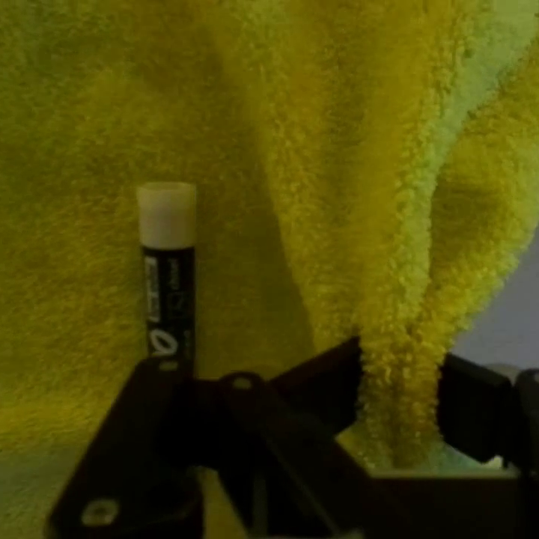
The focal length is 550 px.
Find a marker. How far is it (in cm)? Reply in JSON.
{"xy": [165, 197], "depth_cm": 16.7}
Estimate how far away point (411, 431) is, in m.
0.14
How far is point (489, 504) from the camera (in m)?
0.09
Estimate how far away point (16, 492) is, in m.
0.21
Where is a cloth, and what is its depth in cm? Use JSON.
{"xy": [361, 122], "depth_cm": 15.4}
